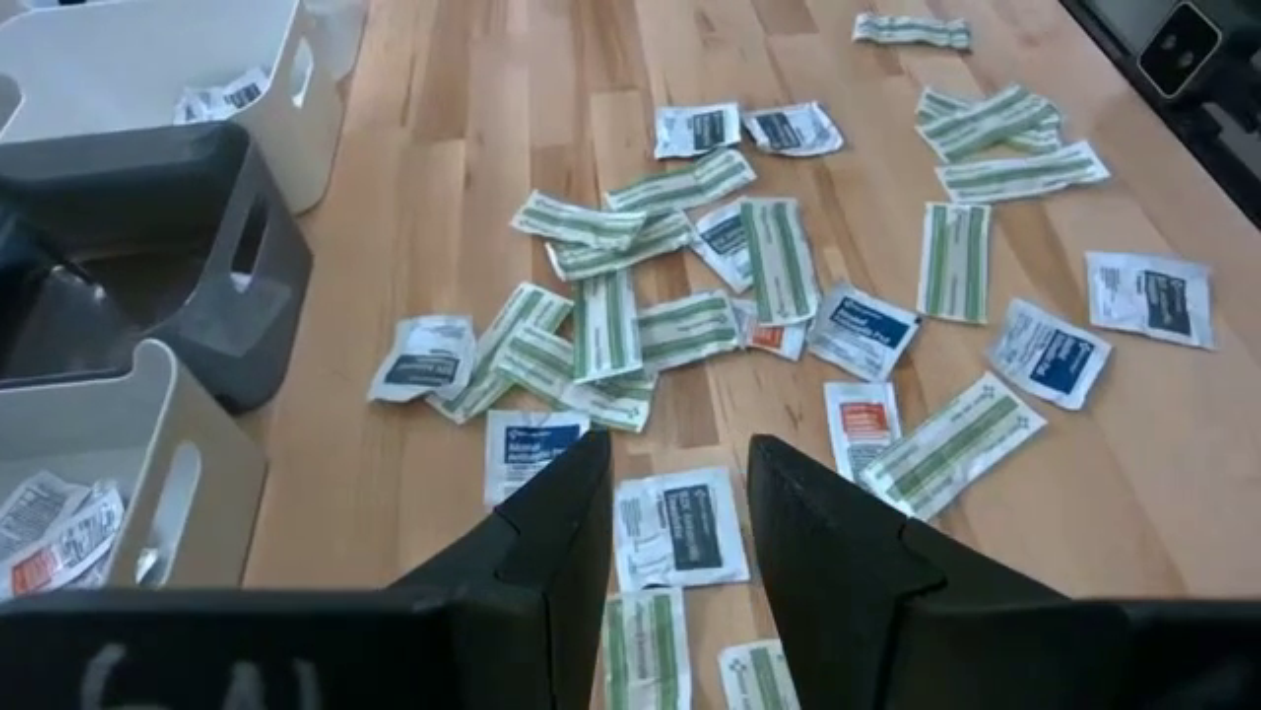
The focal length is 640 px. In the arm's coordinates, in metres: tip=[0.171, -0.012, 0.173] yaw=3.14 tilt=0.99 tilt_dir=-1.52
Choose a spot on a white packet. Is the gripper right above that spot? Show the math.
White packet: at (1049, 355)
Where the gripper would land: (699, 674)
Gap right in the image ≈ 0.182 m
Gap up in the image ≈ 0.138 m
Image right, in the arm's axes = (cos(yaw), sin(yaw)) = (cos(3.14), sin(3.14)) = (-1.000, 0.002)
Image up, in the arm's axes = (-sin(yaw), cos(yaw)) = (-0.002, -1.000)
Move = gap right × image right + gap up × image up = 0.182 × (-1.000, 0.002) + 0.138 × (-0.002, -1.000) = (-0.182, -0.138) m
New position = tip + move = (0.171, -0.012) + (-0.182, -0.138) = (-0.011, -0.150) m
Distance to move = √((-0.182)² + (-0.138)²) = 0.228 m
Lined up (within 0.02 m)? 0.228 ≥ 0.02, so no
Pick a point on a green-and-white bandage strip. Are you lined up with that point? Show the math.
Green-and-white bandage strip: at (992, 180)
Where the gripper would land: (699, 674)
Gap right in the image ≈ 0.192 m
Gap up in the image ≈ 0.263 m
Image right, in the arm's axes = (cos(yaw), sin(yaw)) = (cos(3.14), sin(3.14)) = (-1.000, 0.002)
Image up, in the arm's axes = (-sin(yaw), cos(yaw)) = (-0.002, -1.000)
Move = gap right × image right + gap up × image up = 0.192 × (-1.000, 0.002) + 0.263 × (-0.002, -1.000) = (-0.193, -0.263) m
New position = tip + move = (0.171, -0.012) + (-0.193, -0.263) = (-0.022, -0.275) m
Distance to move = √((-0.193)² + (-0.263)²) = 0.326 m
Lined up (within 0.02 m)? 0.326 ≥ 0.02, so no
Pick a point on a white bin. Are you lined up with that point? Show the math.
White bin: at (132, 430)
Where the gripper would land: (699, 674)
Gap right in the image ≈ -0.272 m
Gap up in the image ≈ 0.110 m
Image right, in the arm's axes = (cos(yaw), sin(yaw)) = (cos(3.14), sin(3.14)) = (-1.000, 0.002)
Image up, in the arm's axes = (-sin(yaw), cos(yaw)) = (-0.002, -1.000)
Move = gap right × image right + gap up × image up = -0.272 × (-1.000, 0.002) + 0.110 × (-0.002, -1.000) = (0.272, -0.111) m
New position = tip + move = (0.171, -0.012) + (0.272, -0.111) = (0.443, -0.123) m
Distance to move = √(0.272² + (-0.111)²) = 0.294 m
Lined up (within 0.02 m)? 0.294 ≥ 0.02, so no
